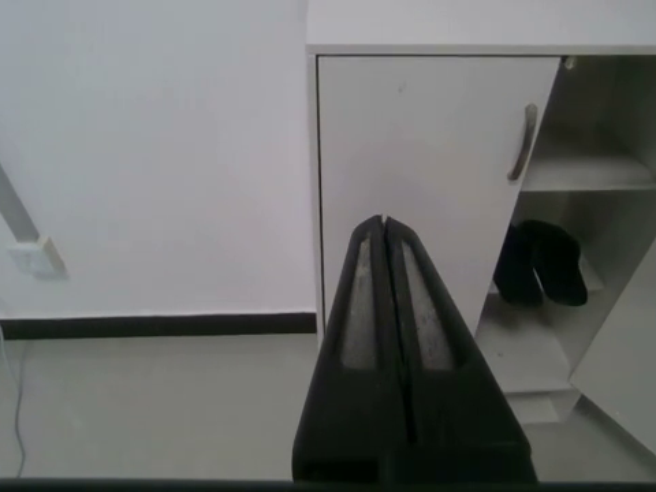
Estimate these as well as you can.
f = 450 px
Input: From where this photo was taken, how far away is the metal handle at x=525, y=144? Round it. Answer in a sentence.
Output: The depth of the metal handle at x=525, y=144 is 20 inches.
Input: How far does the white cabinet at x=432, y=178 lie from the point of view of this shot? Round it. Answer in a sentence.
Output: The distance from the camera to the white cabinet at x=432, y=178 is 21 inches.
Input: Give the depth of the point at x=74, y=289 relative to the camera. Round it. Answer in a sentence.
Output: The picture puts the point at x=74, y=289 at a depth of 42 inches.
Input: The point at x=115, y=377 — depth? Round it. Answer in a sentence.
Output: The point at x=115, y=377 lies at roughly 43 inches from the camera.
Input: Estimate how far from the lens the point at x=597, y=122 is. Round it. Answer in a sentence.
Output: The camera is separated from the point at x=597, y=122 by 32 inches.
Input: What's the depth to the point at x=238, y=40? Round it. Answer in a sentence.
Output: As far as I can tell, the point at x=238, y=40 is 28 inches from the camera.
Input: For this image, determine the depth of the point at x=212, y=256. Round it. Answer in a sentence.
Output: The camera is separated from the point at x=212, y=256 by 40 inches.
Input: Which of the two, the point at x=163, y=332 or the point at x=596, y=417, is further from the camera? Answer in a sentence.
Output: Comparing the point at x=596, y=417 and the point at x=163, y=332, the more distant object is the point at x=163, y=332.
